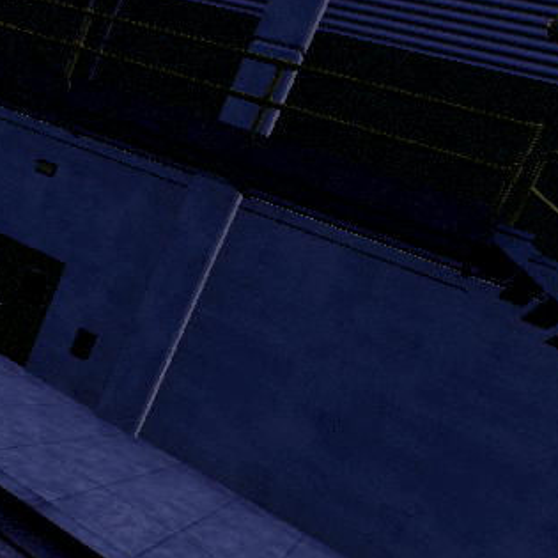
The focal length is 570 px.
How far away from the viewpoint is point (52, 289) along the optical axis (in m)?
11.5

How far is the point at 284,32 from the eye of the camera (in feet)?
35.5

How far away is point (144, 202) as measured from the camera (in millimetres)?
11119

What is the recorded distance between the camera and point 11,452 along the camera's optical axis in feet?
22.6

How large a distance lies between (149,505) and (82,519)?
1449 mm

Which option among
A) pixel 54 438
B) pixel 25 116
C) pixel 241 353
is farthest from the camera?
pixel 25 116

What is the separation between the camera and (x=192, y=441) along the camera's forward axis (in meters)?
9.98

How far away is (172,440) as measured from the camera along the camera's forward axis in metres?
10.1

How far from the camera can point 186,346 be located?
1036cm

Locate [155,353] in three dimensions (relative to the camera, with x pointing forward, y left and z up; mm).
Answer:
(10256, 2333, -1408)

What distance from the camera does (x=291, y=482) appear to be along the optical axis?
945 cm

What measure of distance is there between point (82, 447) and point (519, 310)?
7019 millimetres

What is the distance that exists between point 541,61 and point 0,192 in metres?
10.1

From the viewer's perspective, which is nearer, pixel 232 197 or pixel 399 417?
pixel 399 417

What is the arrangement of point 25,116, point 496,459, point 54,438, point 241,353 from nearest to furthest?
point 54,438 < point 496,459 < point 241,353 < point 25,116

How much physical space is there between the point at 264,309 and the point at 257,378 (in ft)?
4.03

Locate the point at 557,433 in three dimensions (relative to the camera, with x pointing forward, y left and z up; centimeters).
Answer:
(880, -399, -234)

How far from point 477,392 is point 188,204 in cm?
584

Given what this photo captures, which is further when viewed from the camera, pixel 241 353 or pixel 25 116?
pixel 25 116

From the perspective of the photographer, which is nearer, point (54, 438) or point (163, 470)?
point (54, 438)

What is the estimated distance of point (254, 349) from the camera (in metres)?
10.1

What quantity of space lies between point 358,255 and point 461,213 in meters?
3.30

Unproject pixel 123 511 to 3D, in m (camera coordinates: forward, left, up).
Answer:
(6.75, 2.01, -3.00)
